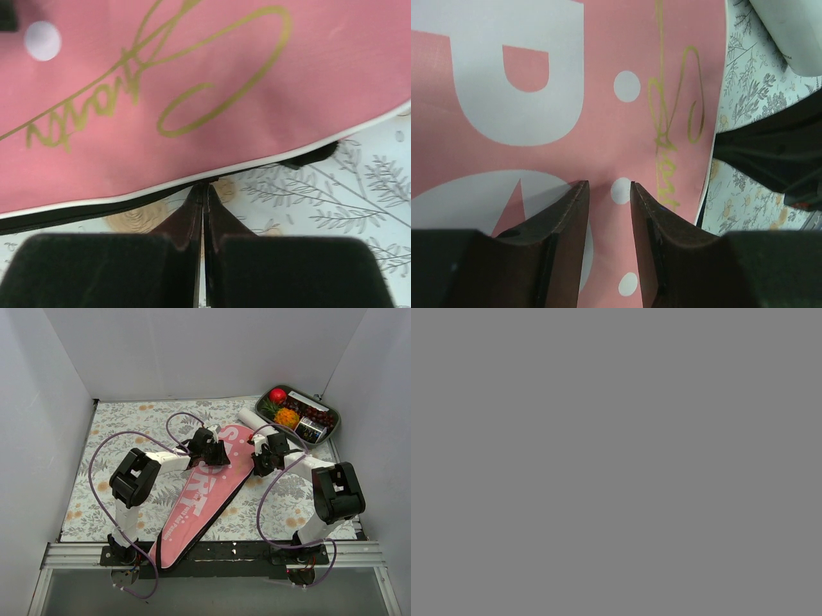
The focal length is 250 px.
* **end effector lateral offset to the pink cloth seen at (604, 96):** Left by 3mm
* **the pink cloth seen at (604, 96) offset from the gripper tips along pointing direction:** 43mm
